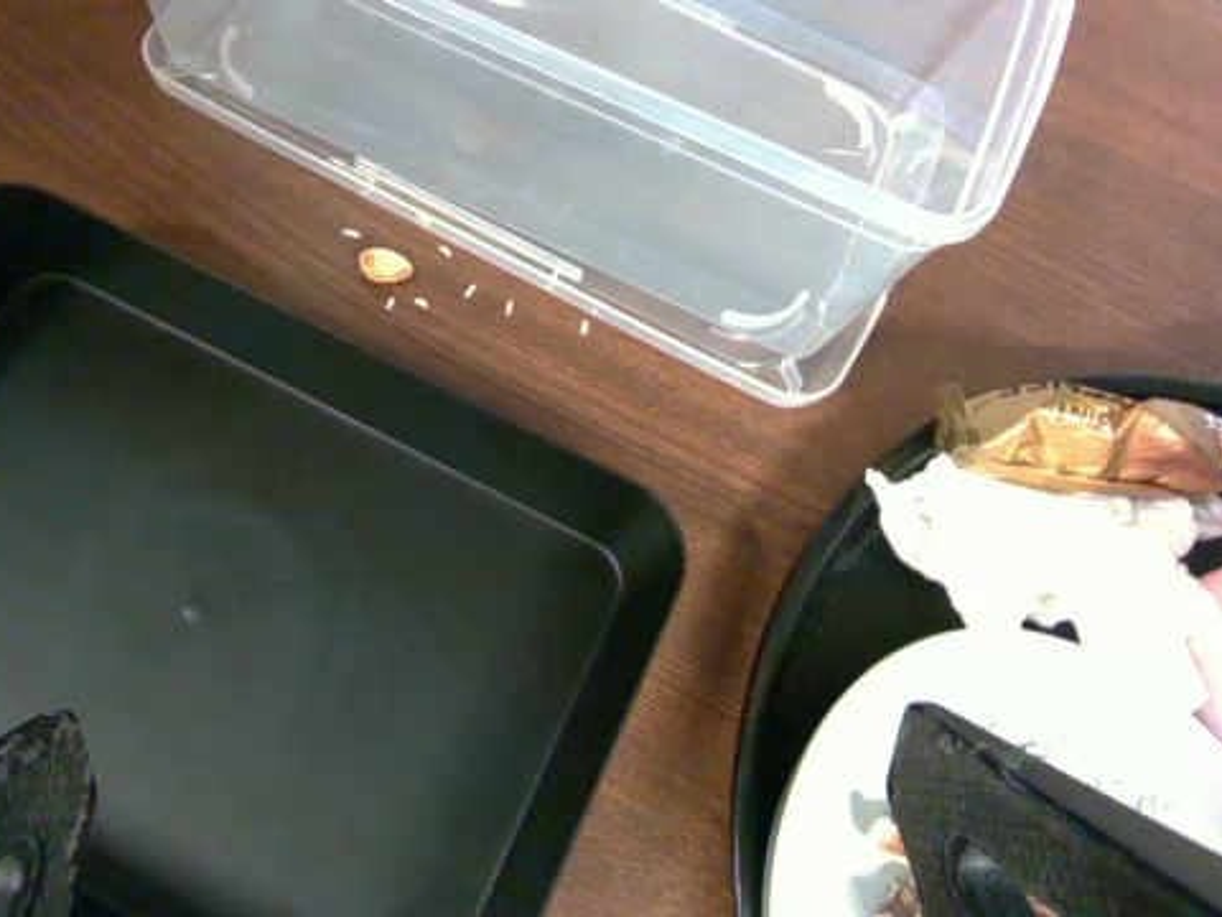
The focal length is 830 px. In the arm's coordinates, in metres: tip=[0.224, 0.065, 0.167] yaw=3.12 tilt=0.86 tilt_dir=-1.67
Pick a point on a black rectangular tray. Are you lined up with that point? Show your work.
Black rectangular tray: at (80, 495)
Going straight down, the gripper lands at: (442, 786)
Error right in the picture ≈ -0.127 m
Error up in the picture ≈ 0.090 m
Picture right, in the arm's axes = (cos(yaw), sin(yaw)) = (cos(3.12), sin(3.12)) = (-1.000, 0.022)
Picture up, in the arm's axes = (-sin(yaw), cos(yaw)) = (-0.022, -1.000)
Move = error right × picture right + error up × picture up = -0.127 × (-1.000, 0.022) + 0.090 × (-0.022, -1.000) = (0.125, -0.093) m
Target = tip + move = (0.224, 0.065) + (0.125, -0.093) = (0.349, -0.028) m
Distance to move = √(0.125² + (-0.093)²) = 0.156 m
Lined up (within 0.02 m)? 0.156 ≥ 0.02, so no
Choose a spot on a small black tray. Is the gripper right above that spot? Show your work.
Small black tray: at (861, 607)
Going straight down, the gripper lands at: (442, 786)
Error right in the picture ≈ 0.145 m
Error up in the picture ≈ 0.060 m
Picture right, in the arm's axes = (cos(yaw), sin(yaw)) = (cos(3.12), sin(3.12)) = (-1.000, 0.022)
Picture up, in the arm's axes = (-sin(yaw), cos(yaw)) = (-0.022, -1.000)
Move = error right × picture right + error up × picture up = 0.145 × (-1.000, 0.022) + 0.060 × (-0.022, -1.000) = (-0.146, -0.057) m
Target = tip + move = (0.224, 0.065) + (-0.146, -0.057) = (0.078, 0.008) m
Distance to move = √((-0.146)² + (-0.057)²) = 0.157 m
Lined up (within 0.02 m)? 0.157 ≥ 0.02, so no
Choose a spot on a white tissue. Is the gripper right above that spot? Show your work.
White tissue: at (1047, 559)
Going straight down, the gripper lands at: (442, 786)
Error right in the picture ≈ 0.198 m
Error up in the picture ≈ 0.071 m
Picture right, in the arm's axes = (cos(yaw), sin(yaw)) = (cos(3.12), sin(3.12)) = (-1.000, 0.022)
Picture up, in the arm's axes = (-sin(yaw), cos(yaw)) = (-0.022, -1.000)
Move = error right × picture right + error up × picture up = 0.198 × (-1.000, 0.022) + 0.071 × (-0.022, -1.000) = (-0.200, -0.067) m
Target = tip + move = (0.224, 0.065) + (-0.200, -0.067) = (0.024, -0.002) m
Distance to move = √((-0.200)² + (-0.067)²) = 0.211 m
Lined up (within 0.02 m)? 0.211 ≥ 0.02, so no
